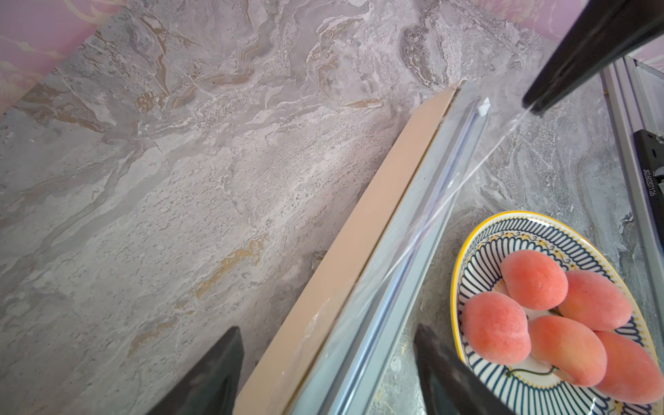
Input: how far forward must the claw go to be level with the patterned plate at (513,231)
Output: 14.5 cm
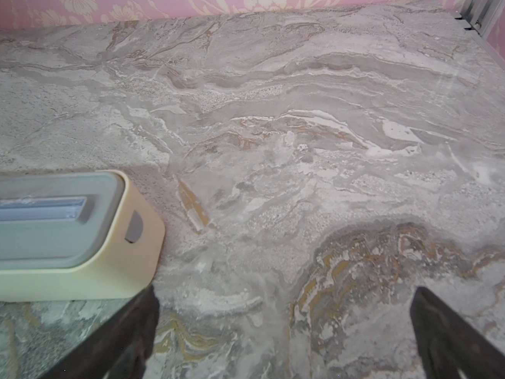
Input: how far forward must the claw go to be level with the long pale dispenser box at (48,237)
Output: 3.3 cm
